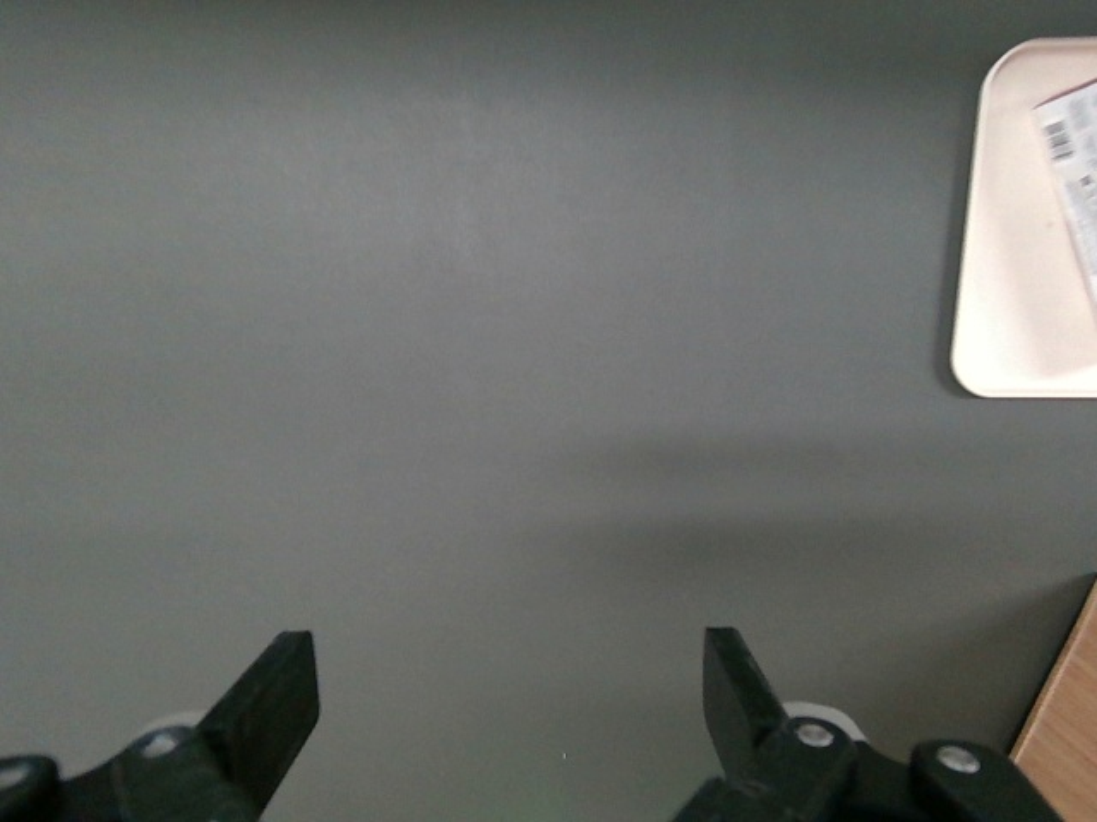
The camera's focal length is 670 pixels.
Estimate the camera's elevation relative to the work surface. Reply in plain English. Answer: The camera is at 55.3 cm.
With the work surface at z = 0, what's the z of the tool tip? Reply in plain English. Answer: I'd estimate 40.5 cm.
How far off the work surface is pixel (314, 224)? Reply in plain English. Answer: It's 0.0 cm up.
